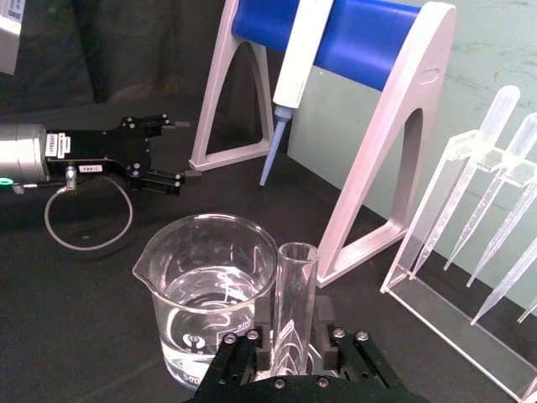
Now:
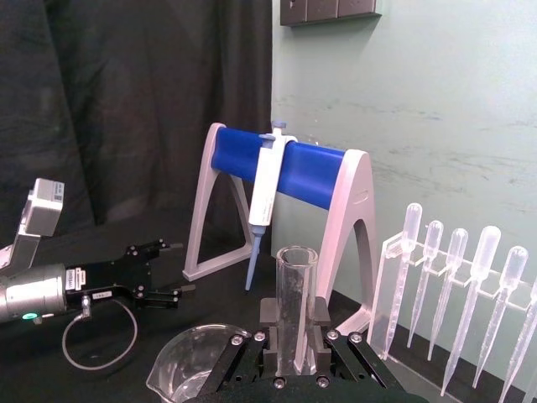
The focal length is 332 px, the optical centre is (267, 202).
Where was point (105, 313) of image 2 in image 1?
[99, 194]
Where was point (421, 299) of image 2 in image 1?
[479, 216]
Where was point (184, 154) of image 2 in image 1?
[199, 28]
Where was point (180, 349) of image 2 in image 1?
[177, 241]
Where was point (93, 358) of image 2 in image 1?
[84, 239]
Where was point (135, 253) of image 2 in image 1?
[132, 125]
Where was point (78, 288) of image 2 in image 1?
[61, 156]
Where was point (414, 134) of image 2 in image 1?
[488, 26]
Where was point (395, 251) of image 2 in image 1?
[463, 152]
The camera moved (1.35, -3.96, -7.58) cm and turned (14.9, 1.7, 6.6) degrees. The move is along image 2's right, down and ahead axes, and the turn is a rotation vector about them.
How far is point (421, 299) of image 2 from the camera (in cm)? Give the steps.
In image 1: (479, 216)
Lens distortion: small
Without the rotation = (479, 216) rotated by (-14.9, -1.7, -6.6) degrees = (478, 279)
Disparity in x = 478 - 421 = 57 px
Pixels from centre = 478 - 267 = 211 px
Depth = (focal length * move right - pixels from centre * move ahead) / disparity = (332 * 1.35 - 211 * (-7.58)) / 57 = (448.2 - (-1599.38)) / 57 = 2047.58 / 57 = 35.9 cm
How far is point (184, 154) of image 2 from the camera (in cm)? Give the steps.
In image 1: (199, 28)
Lens distortion: small
Without the rotation = (199, 28) rotated by (-14.9, -1.7, -6.6) degrees = (182, 134)
Disparity in y = 134 - 154 = -20 px
Pixels from centre = 134 - 202 = -68 px
Depth = (focal length * move down - pixels from centre * move ahead) / disparity = (332 * (-3.96) - (-68) * (-7.58)) / (-20) = (-1314.72 - 515.44) / (-20) = -1830.16 / (-20) = 91.5 cm
